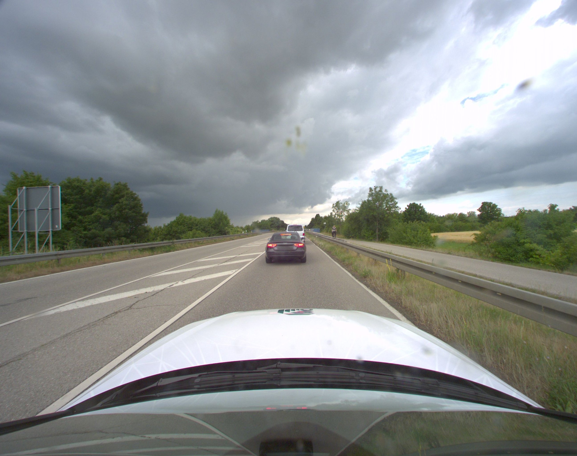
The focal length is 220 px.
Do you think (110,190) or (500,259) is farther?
(110,190)

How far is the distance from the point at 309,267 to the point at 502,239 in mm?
8714

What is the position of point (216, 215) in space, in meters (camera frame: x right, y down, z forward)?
(-13.28, -1.94, 37.64)

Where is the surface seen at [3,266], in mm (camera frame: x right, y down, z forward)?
(-9680, 1310, 7240)

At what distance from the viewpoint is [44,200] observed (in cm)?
971

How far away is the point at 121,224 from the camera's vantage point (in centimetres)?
2374

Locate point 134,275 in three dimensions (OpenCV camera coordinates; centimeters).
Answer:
(-535, 165, 732)

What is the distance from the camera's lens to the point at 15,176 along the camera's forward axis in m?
19.9

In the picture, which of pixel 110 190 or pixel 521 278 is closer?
pixel 521 278

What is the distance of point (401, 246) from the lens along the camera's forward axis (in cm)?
1672

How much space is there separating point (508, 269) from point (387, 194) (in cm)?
1657

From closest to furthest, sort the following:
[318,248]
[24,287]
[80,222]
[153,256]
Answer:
[24,287] < [153,256] < [318,248] < [80,222]

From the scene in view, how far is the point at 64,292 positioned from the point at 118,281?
1332 millimetres

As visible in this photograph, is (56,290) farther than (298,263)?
No

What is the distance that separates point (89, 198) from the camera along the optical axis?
2417cm

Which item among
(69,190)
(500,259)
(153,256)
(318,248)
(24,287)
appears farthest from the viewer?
(69,190)

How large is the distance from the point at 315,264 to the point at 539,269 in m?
7.60

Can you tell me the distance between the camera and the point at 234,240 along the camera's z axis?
31.0 meters

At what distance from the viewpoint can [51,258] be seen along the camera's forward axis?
8541mm

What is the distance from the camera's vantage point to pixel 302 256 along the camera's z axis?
356 inches

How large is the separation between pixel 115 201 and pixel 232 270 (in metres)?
24.5

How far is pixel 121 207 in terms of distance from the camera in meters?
24.0

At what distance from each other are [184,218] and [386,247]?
103ft
